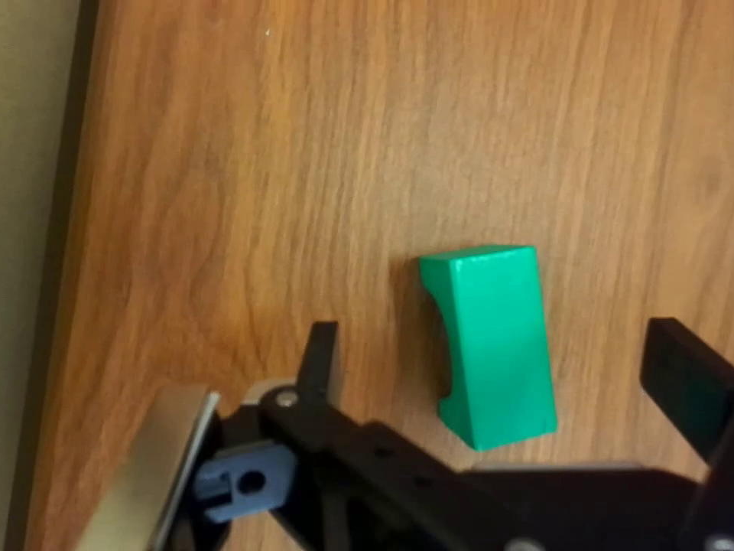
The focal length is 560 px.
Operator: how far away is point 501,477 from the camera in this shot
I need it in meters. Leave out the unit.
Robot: 0.092
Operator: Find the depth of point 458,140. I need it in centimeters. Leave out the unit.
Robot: 20.3
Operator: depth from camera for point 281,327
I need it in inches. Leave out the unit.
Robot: 7.6
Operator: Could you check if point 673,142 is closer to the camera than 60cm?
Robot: Yes.
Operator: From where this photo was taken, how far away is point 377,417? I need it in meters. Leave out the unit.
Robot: 0.202
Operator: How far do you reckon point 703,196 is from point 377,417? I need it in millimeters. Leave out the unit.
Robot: 162
